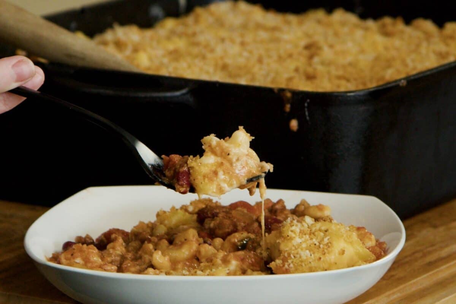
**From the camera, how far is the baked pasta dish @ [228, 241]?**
0.602 metres

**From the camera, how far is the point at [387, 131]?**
0.687 metres

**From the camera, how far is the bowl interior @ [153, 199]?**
0.688 metres

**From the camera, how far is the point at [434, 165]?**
0.731 metres

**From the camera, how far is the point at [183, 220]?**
0.644 metres

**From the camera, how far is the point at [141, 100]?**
0.707 metres

